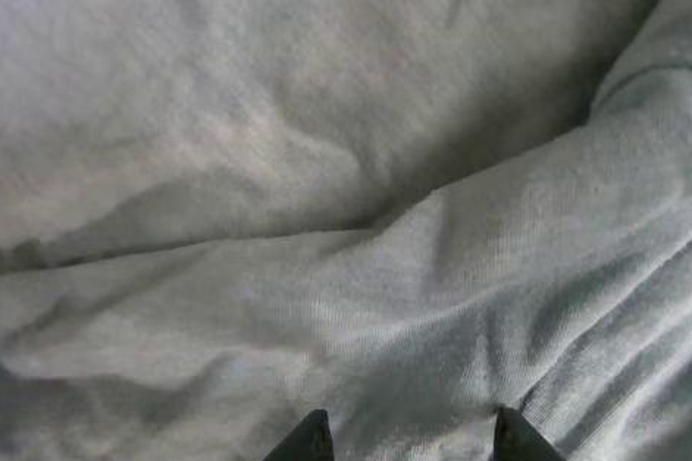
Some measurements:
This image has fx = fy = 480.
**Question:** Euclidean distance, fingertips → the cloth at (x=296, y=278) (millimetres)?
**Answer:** 40 mm.

